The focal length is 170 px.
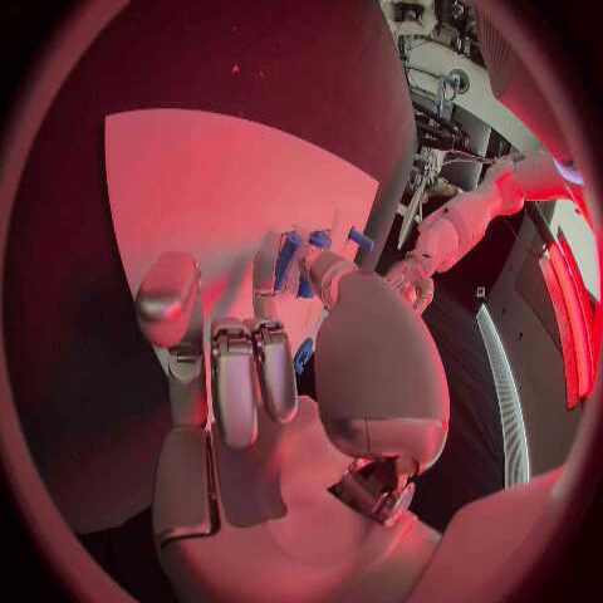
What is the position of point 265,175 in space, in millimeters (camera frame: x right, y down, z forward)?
(-24, -75, 112)

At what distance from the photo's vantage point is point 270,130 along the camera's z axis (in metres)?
0.096

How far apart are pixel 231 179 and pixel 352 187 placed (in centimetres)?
19.1

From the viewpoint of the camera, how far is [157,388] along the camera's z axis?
0.357 ft

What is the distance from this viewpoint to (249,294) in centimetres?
15.9

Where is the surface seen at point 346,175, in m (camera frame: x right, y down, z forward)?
(0.063, -0.132, 0.196)

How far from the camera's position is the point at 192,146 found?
66 millimetres

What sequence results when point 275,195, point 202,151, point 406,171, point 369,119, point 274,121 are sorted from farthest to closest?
point 406,171 → point 369,119 → point 275,195 → point 274,121 → point 202,151

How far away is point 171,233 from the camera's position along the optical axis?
0.259 feet

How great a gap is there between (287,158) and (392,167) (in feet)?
1.223

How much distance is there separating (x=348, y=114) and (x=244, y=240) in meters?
0.166

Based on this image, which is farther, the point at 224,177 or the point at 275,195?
the point at 275,195

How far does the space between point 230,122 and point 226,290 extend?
10.1 centimetres

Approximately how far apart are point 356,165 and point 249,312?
21.5cm

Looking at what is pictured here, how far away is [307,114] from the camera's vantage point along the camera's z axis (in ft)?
0.361

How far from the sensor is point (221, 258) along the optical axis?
0.116m

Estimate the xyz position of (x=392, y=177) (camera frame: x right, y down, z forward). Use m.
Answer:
(0.252, -0.261, 0.365)

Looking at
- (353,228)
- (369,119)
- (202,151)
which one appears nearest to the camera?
(202,151)

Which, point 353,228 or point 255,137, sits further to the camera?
point 353,228

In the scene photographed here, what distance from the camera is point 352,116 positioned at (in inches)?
5.89

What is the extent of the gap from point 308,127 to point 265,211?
7.3cm

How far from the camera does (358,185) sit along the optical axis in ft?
0.767

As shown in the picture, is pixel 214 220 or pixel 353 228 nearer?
pixel 214 220
